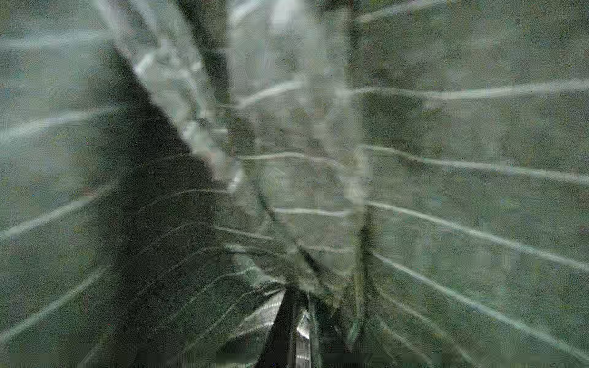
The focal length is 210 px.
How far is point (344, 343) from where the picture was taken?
0.06 meters

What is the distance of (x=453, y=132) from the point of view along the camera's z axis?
0.141 feet

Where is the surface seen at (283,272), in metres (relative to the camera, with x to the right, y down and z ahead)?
(-0.007, 0.036, 0.088)

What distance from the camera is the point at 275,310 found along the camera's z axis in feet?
0.32

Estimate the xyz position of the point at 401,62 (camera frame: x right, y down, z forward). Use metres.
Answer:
(0.021, -0.023, 0.043)

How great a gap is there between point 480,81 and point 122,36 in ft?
0.24

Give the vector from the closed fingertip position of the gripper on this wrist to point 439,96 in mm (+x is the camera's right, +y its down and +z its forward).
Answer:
(29, -67, -52)

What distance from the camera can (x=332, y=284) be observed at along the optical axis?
7.8 cm

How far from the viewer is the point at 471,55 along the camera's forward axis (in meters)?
0.04

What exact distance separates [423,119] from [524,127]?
16 mm

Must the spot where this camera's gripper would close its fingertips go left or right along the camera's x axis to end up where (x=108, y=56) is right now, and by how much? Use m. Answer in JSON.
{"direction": "left", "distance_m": 0.042}

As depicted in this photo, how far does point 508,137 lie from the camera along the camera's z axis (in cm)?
3.9

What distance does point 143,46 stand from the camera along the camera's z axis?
4.8 cm

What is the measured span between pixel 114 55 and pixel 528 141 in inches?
3.40

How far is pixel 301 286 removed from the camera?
0.285 feet

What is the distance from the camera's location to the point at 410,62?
42 millimetres

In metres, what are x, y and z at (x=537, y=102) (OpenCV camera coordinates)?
(0.041, -0.013, 0.035)

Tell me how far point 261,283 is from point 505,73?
10.3 cm

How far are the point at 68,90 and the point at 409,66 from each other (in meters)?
0.07

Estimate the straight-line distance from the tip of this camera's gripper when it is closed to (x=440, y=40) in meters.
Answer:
0.10
